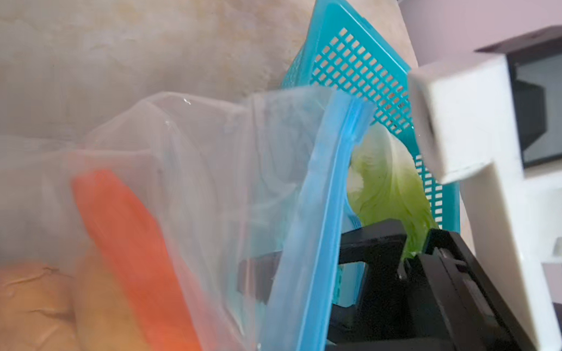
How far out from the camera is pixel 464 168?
9.8 cm

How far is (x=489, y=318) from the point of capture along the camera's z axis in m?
0.114

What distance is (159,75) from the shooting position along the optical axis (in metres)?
0.358

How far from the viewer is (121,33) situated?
13.68 inches

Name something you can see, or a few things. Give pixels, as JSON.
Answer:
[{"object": "zip-top bag", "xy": [226, 195]}]

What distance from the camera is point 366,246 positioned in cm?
16.3

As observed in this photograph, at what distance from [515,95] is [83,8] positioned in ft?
1.157

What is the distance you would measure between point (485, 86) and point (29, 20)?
1.112 feet

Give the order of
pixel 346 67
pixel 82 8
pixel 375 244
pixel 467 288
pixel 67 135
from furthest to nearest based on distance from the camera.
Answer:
pixel 346 67, pixel 82 8, pixel 67 135, pixel 375 244, pixel 467 288

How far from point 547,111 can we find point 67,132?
1.015ft

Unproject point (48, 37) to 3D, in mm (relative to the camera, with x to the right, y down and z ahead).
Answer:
(-186, -102, 306)

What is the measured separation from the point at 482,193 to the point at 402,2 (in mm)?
805

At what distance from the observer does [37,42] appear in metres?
0.300

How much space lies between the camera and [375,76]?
456mm

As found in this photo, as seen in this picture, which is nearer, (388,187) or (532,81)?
(532,81)

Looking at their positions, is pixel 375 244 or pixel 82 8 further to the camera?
pixel 82 8

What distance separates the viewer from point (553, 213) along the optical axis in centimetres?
10.2

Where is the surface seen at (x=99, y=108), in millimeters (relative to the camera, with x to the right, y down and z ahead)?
(-151, -51, 314)
